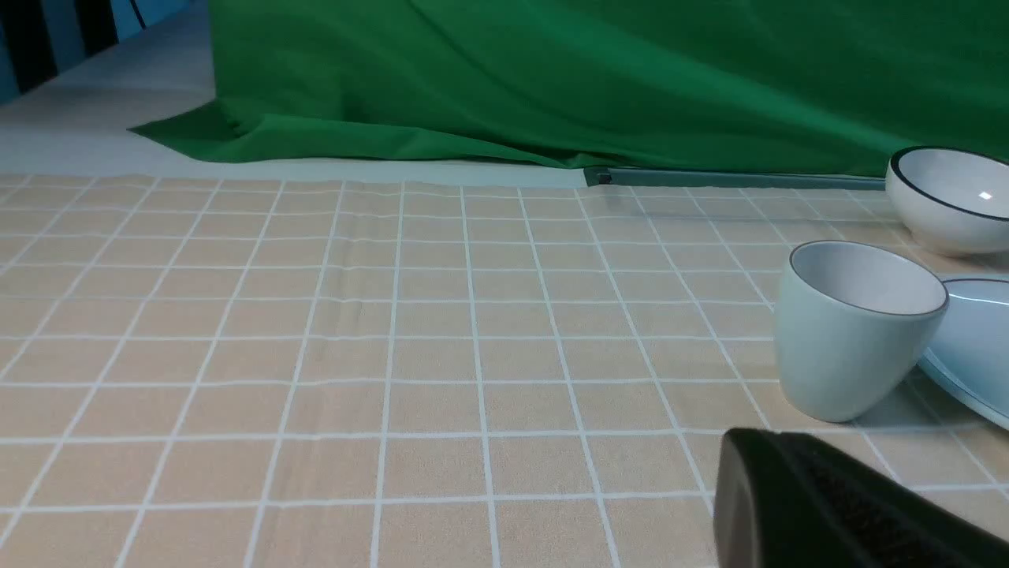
Question: To slide the cup near (860, 310) to the horizontal centre of the photo, which way should it move, right or left?
Answer: Left

Question: If the bowl near (947, 184) were pushed to the right in the image, would it end up nearer the photo's centre?
Answer: No

Question: If the camera had to face away from the cup near (860, 310), which way would it rotate, left or right?
Answer: Left

